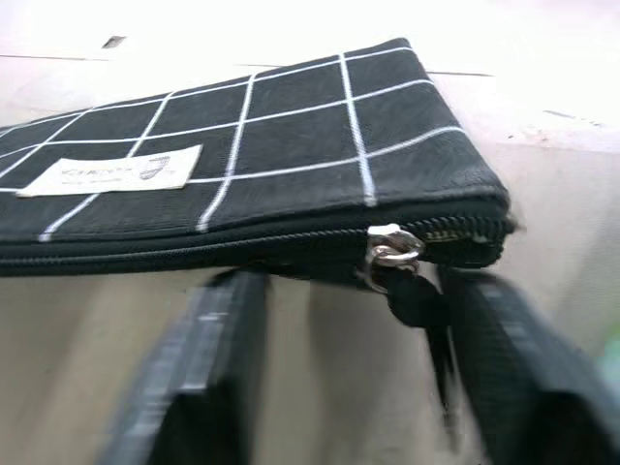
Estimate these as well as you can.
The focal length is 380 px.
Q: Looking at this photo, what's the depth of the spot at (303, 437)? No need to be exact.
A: 0.11 meters
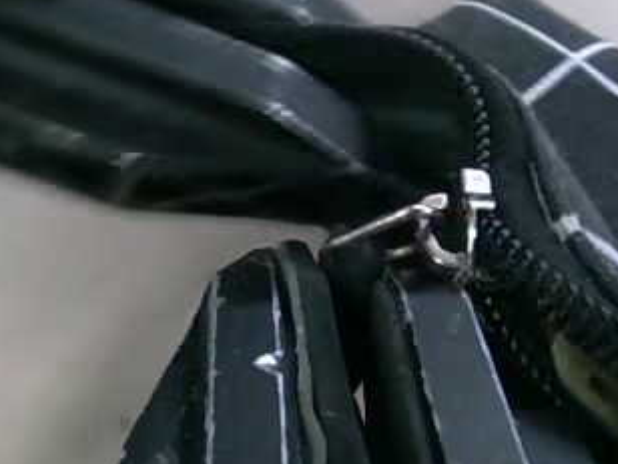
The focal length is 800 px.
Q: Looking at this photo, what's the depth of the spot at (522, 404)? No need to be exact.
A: 0.07 meters
